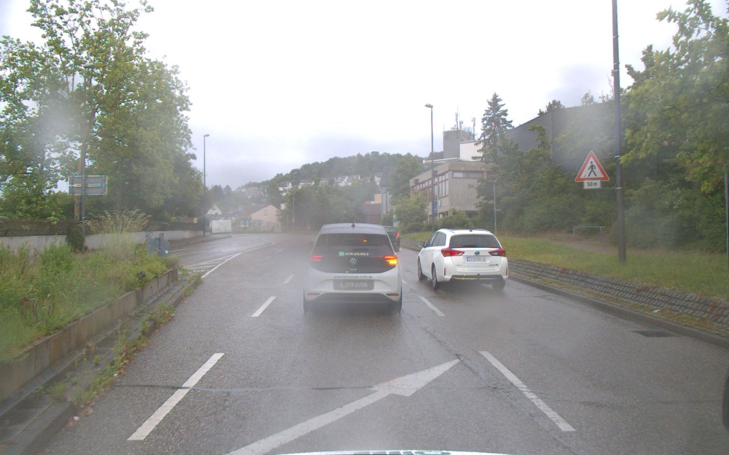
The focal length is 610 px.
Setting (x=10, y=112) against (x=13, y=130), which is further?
(x=10, y=112)

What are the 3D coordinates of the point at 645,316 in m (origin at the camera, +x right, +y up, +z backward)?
(4.63, -1.49, -10.33)

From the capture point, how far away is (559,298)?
13.2 m

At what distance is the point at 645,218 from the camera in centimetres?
3257

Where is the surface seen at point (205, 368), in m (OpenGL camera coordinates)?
(-1.77, -1.48, -6.56)

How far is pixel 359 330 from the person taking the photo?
9.24m

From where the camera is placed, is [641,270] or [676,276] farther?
[641,270]

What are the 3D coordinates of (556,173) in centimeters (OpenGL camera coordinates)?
(1383, 355, -4560)

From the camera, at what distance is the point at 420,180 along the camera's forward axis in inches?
2935

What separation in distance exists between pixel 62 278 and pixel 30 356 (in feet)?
13.0

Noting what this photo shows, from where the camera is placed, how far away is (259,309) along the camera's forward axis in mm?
10879

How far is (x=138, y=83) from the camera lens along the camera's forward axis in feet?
131

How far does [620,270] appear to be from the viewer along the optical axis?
532 inches

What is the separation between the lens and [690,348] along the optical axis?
312 inches

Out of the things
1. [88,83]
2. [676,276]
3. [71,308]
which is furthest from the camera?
[88,83]

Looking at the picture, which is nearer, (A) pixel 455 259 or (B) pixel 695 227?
(A) pixel 455 259

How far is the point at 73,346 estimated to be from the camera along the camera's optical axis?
6.36 meters

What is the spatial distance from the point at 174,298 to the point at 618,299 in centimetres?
855

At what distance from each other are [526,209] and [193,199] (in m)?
28.7

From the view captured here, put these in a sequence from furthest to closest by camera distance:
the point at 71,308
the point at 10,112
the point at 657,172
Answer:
the point at 10,112 → the point at 657,172 → the point at 71,308

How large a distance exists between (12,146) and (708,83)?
39.2 m

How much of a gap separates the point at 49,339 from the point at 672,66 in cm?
1190

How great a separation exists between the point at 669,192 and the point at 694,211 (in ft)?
7.11
